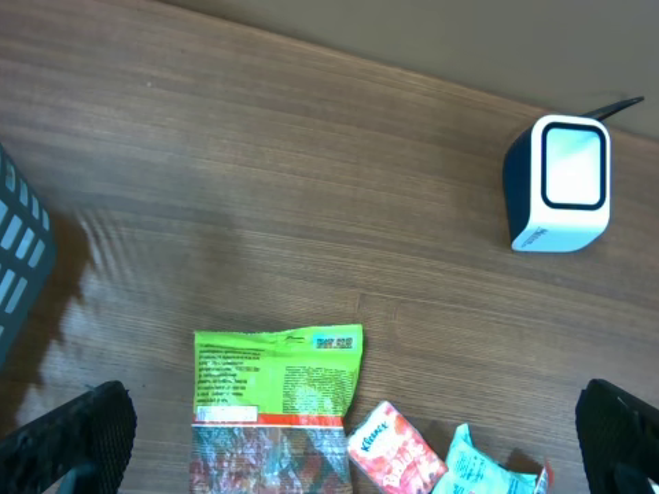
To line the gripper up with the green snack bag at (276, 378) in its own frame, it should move 66mm to the left and 183mm down.
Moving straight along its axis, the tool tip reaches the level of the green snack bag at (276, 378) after 209mm.
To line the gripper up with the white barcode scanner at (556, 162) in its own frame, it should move 192mm to the right and 43mm down.
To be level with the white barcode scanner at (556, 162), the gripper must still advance 352mm.
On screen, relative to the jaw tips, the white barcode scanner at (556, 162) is higher.
